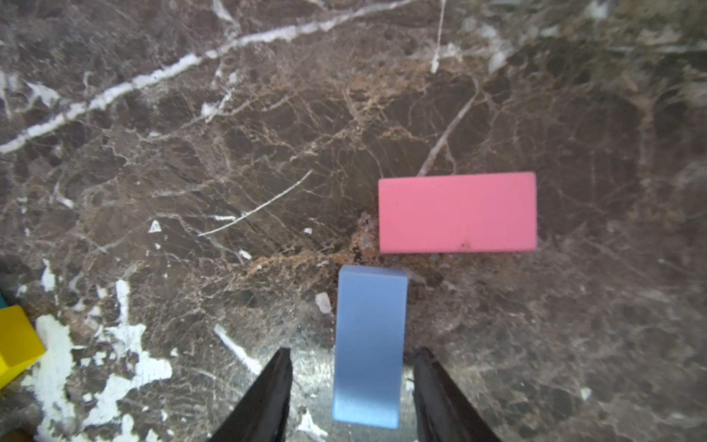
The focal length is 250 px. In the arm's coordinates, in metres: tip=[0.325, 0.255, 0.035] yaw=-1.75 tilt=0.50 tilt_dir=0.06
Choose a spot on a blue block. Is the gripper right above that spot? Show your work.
Blue block: pixel (369, 344)
Spot straight below the gripper: (354, 353)
Error right in the image ≈ 0.007 m
Error up in the image ≈ 0.003 m
Image right, in the arm's axes = (cos(yaw), sin(yaw)) = (cos(-1.75), sin(-1.75)) = (-0.178, -0.984)
Image up, in the arm's axes = (-sin(yaw), cos(yaw)) = (0.984, -0.178)
Move = error right · image right + error up · image up = 0.007 · (-0.178, -0.984) + 0.003 · (0.984, -0.178) = (0.002, -0.007) m
Target = tip + move = (0.325, 0.255) + (0.002, -0.007) = (0.327, 0.248) m
Distance to move = √(0.002² + (-0.007)²) = 0.007 m
Lined up (within 0.02 m)? 0.007 < 0.02, so yes
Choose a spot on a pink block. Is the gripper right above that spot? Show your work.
Pink block: pixel (456, 213)
Spot straight below the gripper: (354, 353)
Error right in the image ≈ 0.040 m
Error up in the image ≈ 0.054 m
Image right, in the arm's axes = (cos(yaw), sin(yaw)) = (cos(-1.75), sin(-1.75)) = (-0.178, -0.984)
Image up, in the arm's axes = (-sin(yaw), cos(yaw)) = (0.984, -0.178)
Move = error right · image right + error up · image up = 0.040 · (-0.178, -0.984) + 0.054 · (0.984, -0.178) = (0.046, -0.049) m
Target = tip + move = (0.325, 0.255) + (0.046, -0.049) = (0.371, 0.206) m
Distance to move = √(0.046² + (-0.049)²) = 0.067 m
Lined up (within 0.02 m)? 0.067 ≥ 0.02, so no
